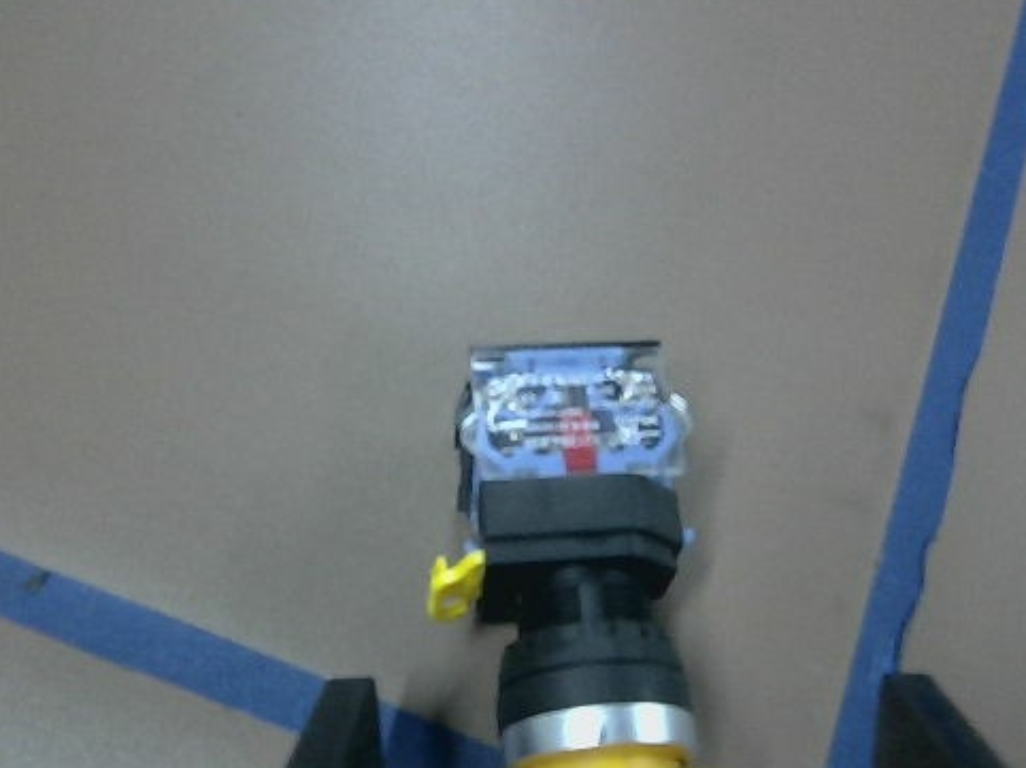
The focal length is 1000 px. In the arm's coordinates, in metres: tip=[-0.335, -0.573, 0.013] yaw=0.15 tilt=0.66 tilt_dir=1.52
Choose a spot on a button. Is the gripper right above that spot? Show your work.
Button: at (577, 588)
Where the gripper would land: (627, 718)
Error right in the picture ~ -0.010 m
Error up in the picture ~ 0.015 m
Picture right, in the arm's axes = (cos(yaw), sin(yaw)) = (cos(0.15), sin(0.15)) = (0.989, 0.149)
Picture up, in the arm's axes = (-sin(yaw), cos(yaw)) = (-0.149, 0.989)
Move = error right * picture right + error up * picture up = -0.010 * (0.989, 0.149) + 0.015 * (-0.149, 0.989) = (-0.012, 0.013) m
New position = tip + move = (-0.335, -0.573) + (-0.012, 0.013) = (-0.347, -0.560) m
Length of the move = sqrt((-0.012)**2 + 0.013**2) = 0.018 m
Lined up (within 0.02 m)? 0.018 < 0.02, so yes
